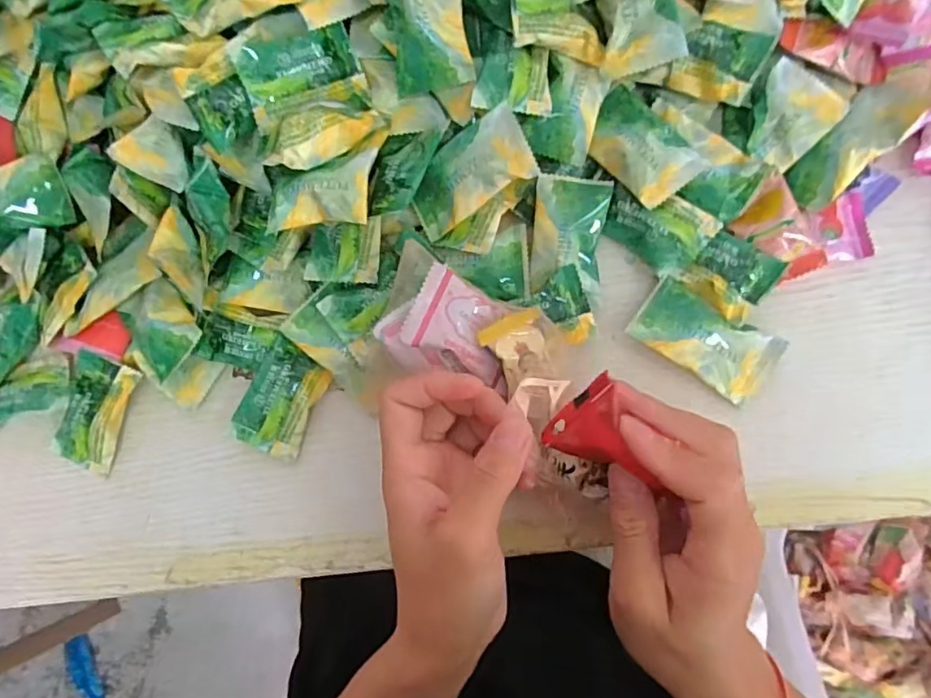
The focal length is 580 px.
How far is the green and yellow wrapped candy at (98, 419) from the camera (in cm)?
33.8
